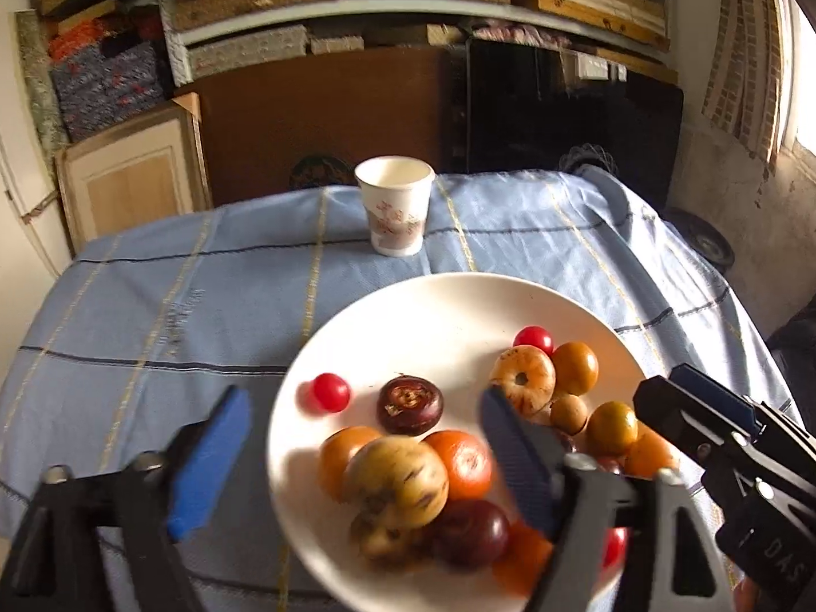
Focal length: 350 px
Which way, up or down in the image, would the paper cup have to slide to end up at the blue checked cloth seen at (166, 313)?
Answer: down
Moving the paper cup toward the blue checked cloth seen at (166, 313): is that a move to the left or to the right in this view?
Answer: left
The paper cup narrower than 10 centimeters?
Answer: Yep
